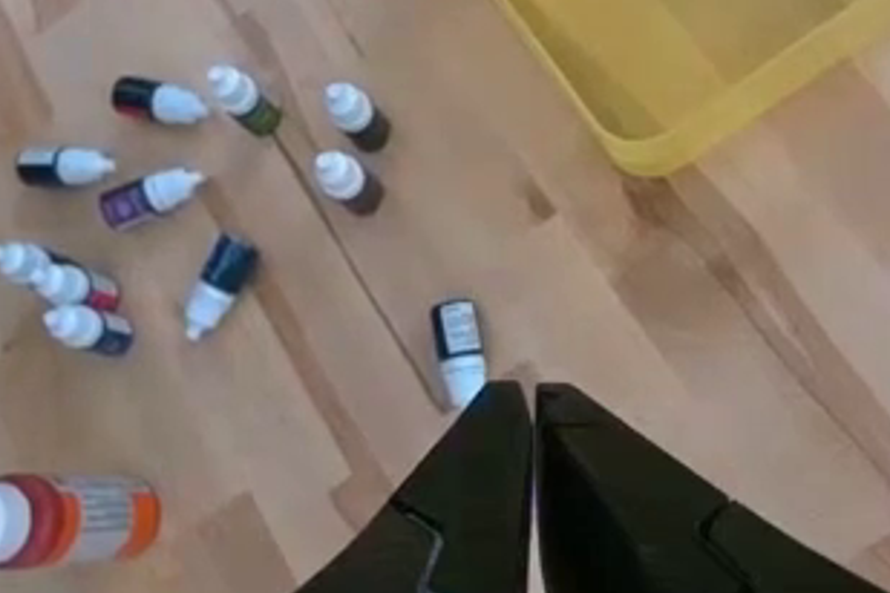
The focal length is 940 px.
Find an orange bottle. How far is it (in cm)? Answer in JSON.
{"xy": [15, 522], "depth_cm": 32.4}
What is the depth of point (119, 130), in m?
0.457
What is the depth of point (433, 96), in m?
0.421
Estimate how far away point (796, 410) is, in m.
0.355
